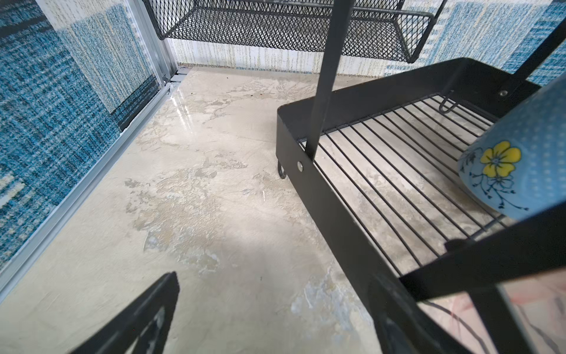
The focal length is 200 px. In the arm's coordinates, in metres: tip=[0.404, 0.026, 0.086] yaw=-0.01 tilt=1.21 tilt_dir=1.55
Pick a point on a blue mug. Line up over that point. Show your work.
Blue mug: at (502, 178)
Spot straight below the gripper: (273, 312)
Error right in the image: about 0.188 m
Error up in the image: about 0.077 m
Image right, in the arm's axes = (cos(yaw), sin(yaw)) = (cos(-0.01), sin(-0.01)) = (1.000, -0.010)
Image up, in the arm's axes = (-sin(yaw), cos(yaw)) = (0.010, 1.000)
Move = error right * image right + error up * image up = 0.188 * (1.000, -0.010) + 0.077 * (0.010, 1.000) = (0.189, 0.075) m
Goal = tip + move = (0.404, 0.026) + (0.189, 0.075) = (0.593, 0.101) m
Distance to move = sqrt(0.189^2 + 0.075^2) = 0.203 m
Lined up to begin with (within 0.02 m)? 0.203 >= 0.02, so no
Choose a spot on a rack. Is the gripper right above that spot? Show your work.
Rack: at (388, 31)
Spot straight below the gripper: (273, 312)
Error right in the image: about 0.157 m
Error up in the image: about 0.285 m
Image right, in the arm's axes = (cos(yaw), sin(yaw)) = (cos(-0.01), sin(-0.01)) = (1.000, -0.010)
Image up, in the arm's axes = (-sin(yaw), cos(yaw)) = (0.010, 1.000)
Move = error right * image right + error up * image up = 0.157 * (1.000, -0.010) + 0.285 * (0.010, 1.000) = (0.160, 0.283) m
Goal = tip + move = (0.404, 0.026) + (0.160, 0.283) = (0.564, 0.309) m
Distance to move = sqrt(0.160^2 + 0.283^2) = 0.325 m
Lined up (within 0.02 m)? 0.325 >= 0.02, so no
